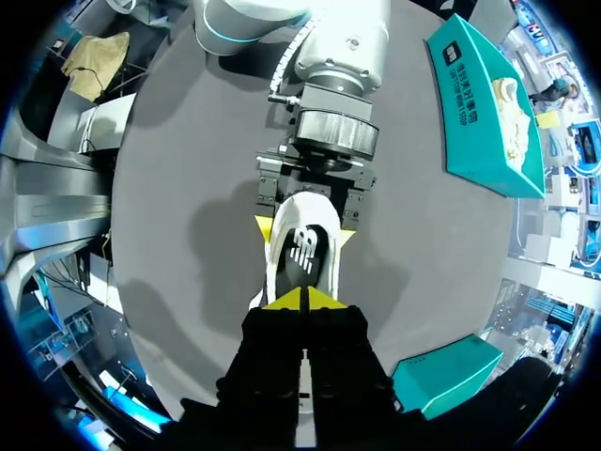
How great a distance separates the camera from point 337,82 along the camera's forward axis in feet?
0.513

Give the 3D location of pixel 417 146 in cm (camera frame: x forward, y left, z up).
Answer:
(29.0, -19.5, 12.1)

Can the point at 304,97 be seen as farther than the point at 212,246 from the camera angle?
No

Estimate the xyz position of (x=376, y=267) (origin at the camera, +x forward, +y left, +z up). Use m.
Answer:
(0.293, -0.113, -0.081)

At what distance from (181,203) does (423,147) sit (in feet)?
1.336

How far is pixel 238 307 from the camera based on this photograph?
27.5cm

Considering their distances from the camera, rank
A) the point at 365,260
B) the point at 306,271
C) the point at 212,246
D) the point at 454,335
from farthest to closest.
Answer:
the point at 454,335 → the point at 365,260 → the point at 212,246 → the point at 306,271

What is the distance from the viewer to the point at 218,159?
0.261 metres

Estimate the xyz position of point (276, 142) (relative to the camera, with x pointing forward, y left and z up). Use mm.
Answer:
(268, 40, 105)

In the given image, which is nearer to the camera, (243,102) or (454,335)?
(243,102)

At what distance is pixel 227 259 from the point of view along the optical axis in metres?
0.270

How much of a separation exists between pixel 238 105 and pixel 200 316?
0.344m

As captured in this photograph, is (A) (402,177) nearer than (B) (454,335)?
Yes

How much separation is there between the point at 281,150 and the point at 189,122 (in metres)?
0.183

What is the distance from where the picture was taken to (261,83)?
259 millimetres

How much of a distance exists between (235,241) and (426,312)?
38.2 cm

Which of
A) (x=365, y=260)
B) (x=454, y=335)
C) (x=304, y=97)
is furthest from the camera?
(x=454, y=335)

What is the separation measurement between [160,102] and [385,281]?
50.1cm

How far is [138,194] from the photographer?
247 millimetres

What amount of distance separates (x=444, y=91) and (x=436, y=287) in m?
0.401

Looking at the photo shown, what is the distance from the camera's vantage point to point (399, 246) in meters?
0.295

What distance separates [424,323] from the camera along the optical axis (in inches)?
12.33

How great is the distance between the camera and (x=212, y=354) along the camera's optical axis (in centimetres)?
27.4
